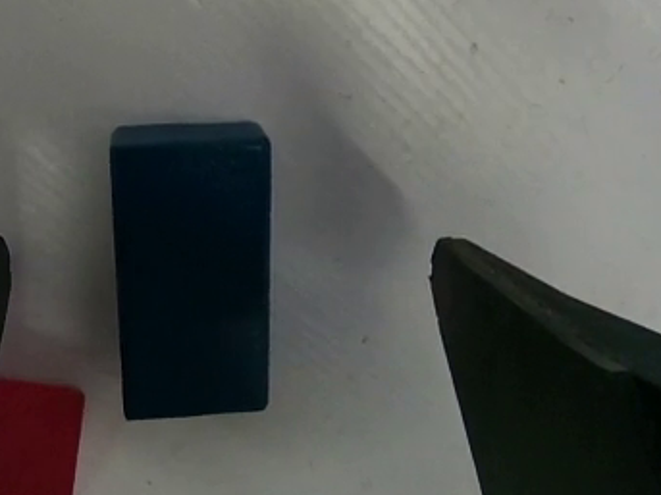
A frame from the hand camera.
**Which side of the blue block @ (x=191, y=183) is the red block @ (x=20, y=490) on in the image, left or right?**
left

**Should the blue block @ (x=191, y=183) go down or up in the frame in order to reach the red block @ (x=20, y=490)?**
down

